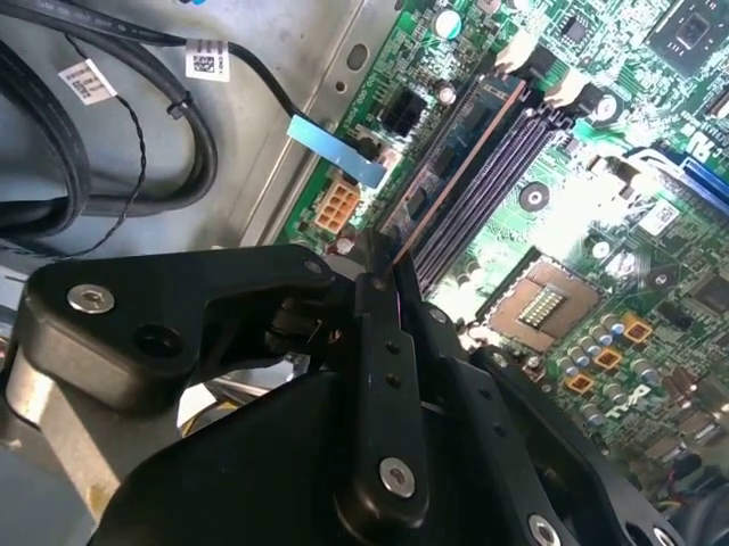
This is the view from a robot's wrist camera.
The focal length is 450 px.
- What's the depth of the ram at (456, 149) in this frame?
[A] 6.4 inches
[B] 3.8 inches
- A
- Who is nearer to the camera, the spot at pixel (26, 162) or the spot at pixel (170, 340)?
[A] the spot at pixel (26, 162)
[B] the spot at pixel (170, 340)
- B
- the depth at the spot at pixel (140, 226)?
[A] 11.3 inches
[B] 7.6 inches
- B
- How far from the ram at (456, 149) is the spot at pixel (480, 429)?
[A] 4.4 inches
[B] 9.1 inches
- A
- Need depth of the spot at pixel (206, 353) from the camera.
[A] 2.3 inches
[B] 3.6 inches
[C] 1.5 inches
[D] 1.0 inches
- B
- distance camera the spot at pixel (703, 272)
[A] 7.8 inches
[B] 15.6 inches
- A
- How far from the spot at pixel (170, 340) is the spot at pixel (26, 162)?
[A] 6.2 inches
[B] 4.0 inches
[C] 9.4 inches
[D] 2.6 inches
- A
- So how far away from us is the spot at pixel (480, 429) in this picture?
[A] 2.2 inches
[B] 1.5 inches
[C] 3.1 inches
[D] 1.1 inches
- C
